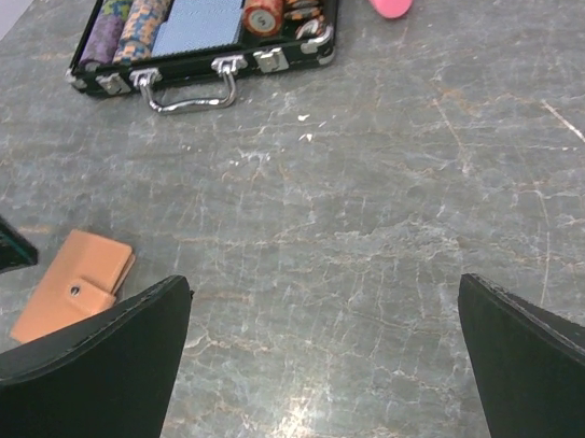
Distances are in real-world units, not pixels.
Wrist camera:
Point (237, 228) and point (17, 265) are six inches apart.
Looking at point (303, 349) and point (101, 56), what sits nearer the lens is point (303, 349).
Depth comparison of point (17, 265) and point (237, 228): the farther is point (237, 228).
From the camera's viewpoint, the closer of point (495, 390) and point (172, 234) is point (495, 390).
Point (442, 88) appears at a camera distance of sixteen inches.
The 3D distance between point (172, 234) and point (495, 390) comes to fourteen inches.
